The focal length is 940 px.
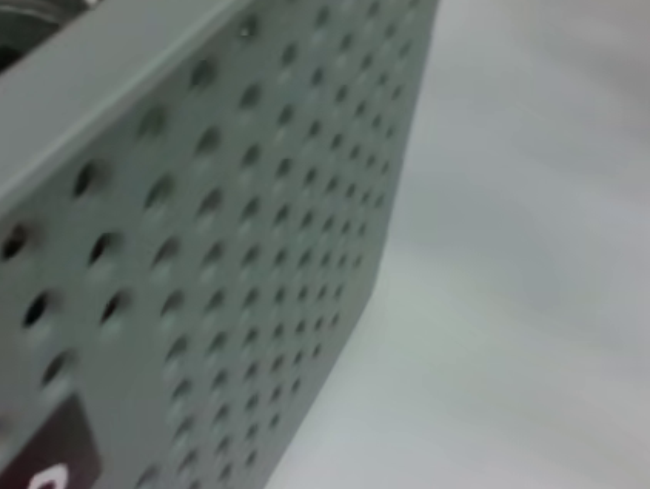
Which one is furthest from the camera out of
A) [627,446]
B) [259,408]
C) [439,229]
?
[439,229]

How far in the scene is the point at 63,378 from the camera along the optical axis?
0.106 m

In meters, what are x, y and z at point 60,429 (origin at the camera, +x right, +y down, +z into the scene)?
(-0.031, 0.022, 0.109)

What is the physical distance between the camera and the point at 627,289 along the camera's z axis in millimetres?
278

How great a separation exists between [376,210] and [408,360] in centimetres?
5.7

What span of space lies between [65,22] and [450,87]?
139mm

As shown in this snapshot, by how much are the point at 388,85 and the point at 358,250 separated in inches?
1.71

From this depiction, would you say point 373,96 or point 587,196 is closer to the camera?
point 373,96

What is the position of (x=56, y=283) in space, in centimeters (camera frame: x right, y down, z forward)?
(-2.8, 0.4, 9.7)

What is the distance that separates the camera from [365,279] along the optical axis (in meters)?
0.238

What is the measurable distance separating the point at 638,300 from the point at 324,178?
0.145m

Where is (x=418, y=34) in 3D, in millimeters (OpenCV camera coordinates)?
(18, -42, 188)

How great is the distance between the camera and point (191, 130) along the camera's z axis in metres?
0.111

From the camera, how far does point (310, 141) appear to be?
15.0 cm

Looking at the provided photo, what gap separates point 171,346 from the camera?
0.129m

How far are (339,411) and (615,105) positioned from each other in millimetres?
163

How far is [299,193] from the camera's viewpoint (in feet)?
0.510

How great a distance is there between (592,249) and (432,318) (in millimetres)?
58

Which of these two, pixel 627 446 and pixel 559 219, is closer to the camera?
pixel 627 446

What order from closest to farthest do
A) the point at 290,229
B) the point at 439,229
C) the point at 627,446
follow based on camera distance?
the point at 290,229 → the point at 627,446 → the point at 439,229

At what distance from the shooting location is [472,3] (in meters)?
0.373

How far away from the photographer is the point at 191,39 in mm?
86

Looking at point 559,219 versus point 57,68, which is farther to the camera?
point 559,219
